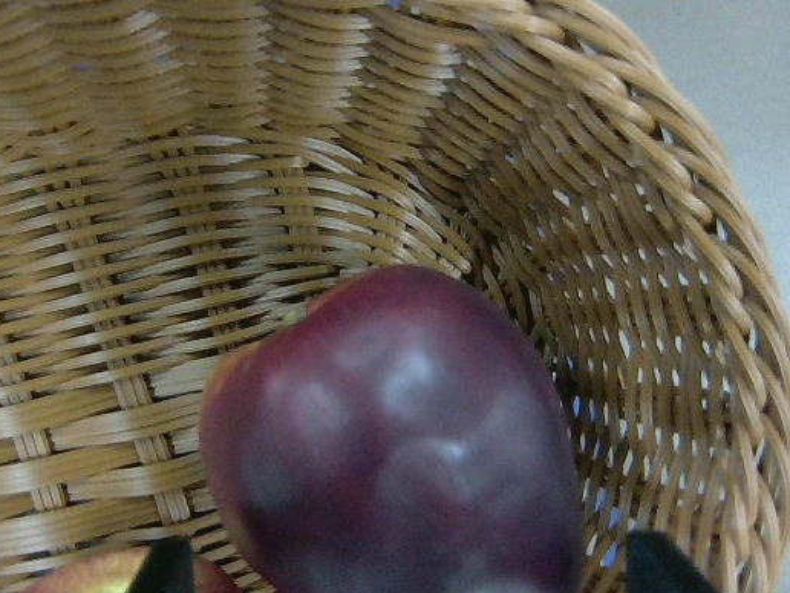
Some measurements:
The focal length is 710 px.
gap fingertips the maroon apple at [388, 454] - 3.2 centimetres
